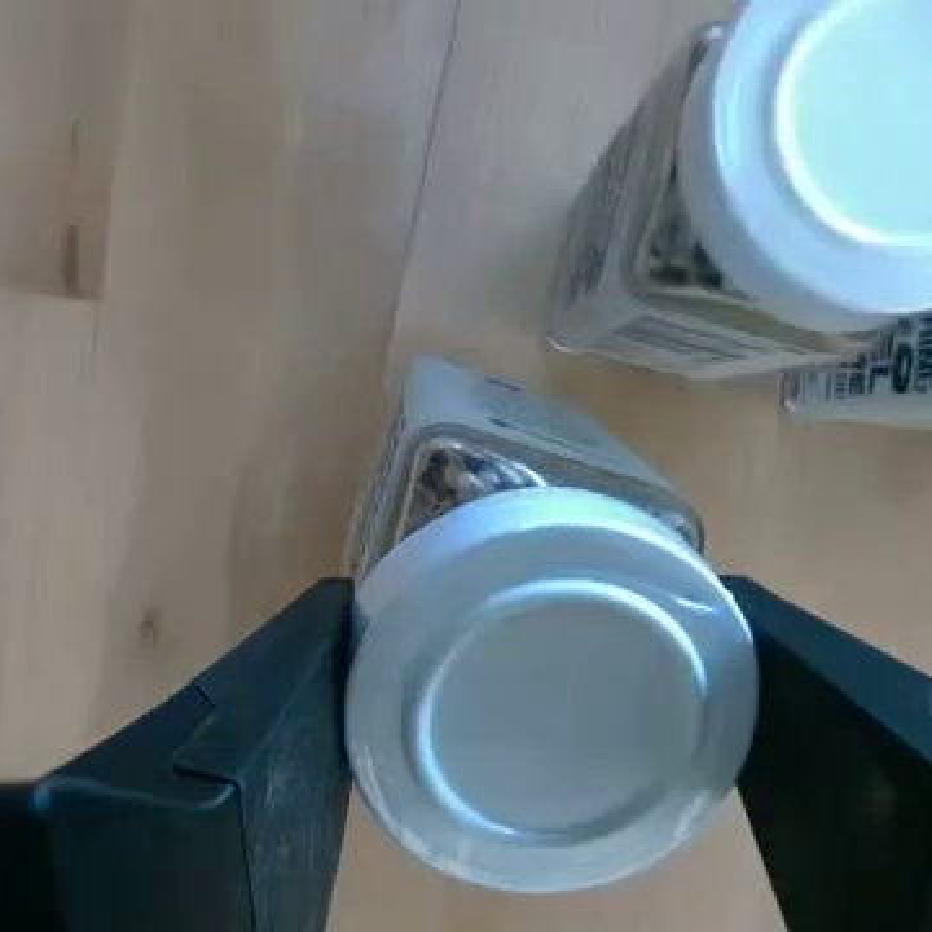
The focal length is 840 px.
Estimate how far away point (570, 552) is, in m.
0.084
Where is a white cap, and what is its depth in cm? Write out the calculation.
Pixel: (555, 695)
Opposite edges: (348, 691), (754, 691)
Apparent size = 754 - 348 = 406 px
Real size ≈ 4.2 cm
Distance from the camera = focal length * real size / apparent size = 840 * 4.2 / 406 = 8.7 cm
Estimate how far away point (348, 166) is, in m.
0.244
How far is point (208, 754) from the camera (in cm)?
6.2
